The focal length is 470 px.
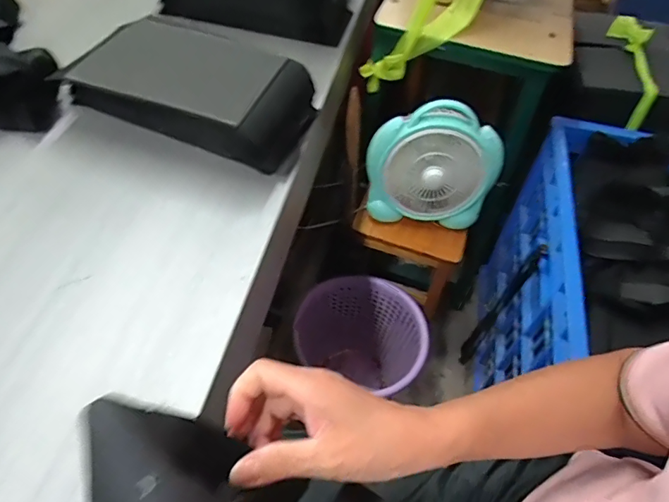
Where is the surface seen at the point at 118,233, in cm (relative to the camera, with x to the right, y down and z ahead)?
(-23.3, -1.9, 50.8)

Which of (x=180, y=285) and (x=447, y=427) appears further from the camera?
(x=180, y=285)

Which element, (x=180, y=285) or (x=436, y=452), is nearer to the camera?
(x=436, y=452)

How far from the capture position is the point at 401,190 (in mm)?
894

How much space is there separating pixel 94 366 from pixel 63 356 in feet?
0.10

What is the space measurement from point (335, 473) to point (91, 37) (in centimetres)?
81.7

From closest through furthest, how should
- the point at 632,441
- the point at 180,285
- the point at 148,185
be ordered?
the point at 632,441
the point at 180,285
the point at 148,185

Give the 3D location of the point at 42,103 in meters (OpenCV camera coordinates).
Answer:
(-0.373, -0.188, 0.605)

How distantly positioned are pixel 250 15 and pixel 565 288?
2.117 ft

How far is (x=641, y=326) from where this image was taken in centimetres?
68.5

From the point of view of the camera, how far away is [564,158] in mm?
851

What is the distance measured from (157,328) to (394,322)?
70.9cm

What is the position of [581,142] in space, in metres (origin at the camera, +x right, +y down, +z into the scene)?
(0.474, -0.208, 0.906)

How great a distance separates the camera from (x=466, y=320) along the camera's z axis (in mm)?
1285

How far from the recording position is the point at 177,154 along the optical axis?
1.943 feet

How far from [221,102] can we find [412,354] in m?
0.72

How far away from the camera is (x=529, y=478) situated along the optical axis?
423 mm

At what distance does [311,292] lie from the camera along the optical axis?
1.08 meters

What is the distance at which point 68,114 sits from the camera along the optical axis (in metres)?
0.62

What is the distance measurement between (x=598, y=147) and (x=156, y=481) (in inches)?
34.07

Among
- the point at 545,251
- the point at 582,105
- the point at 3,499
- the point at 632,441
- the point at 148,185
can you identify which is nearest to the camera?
the point at 3,499

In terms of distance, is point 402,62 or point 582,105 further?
point 582,105

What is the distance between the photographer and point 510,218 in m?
1.19
